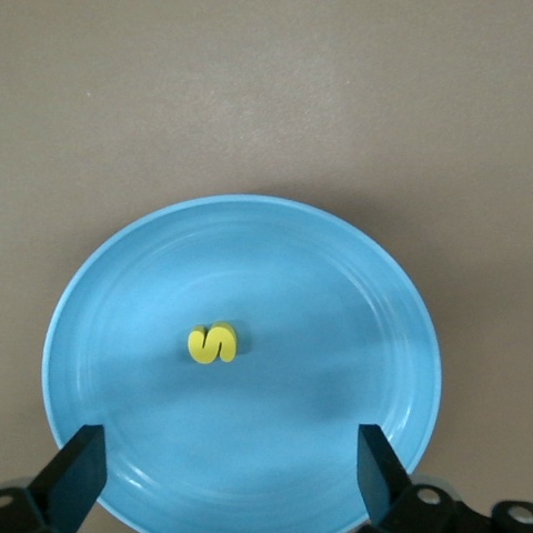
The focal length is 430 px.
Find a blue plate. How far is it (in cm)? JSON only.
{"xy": [240, 444], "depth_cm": 23.9}
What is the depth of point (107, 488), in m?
0.229
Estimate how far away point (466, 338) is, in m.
0.235
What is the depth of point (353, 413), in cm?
23.4
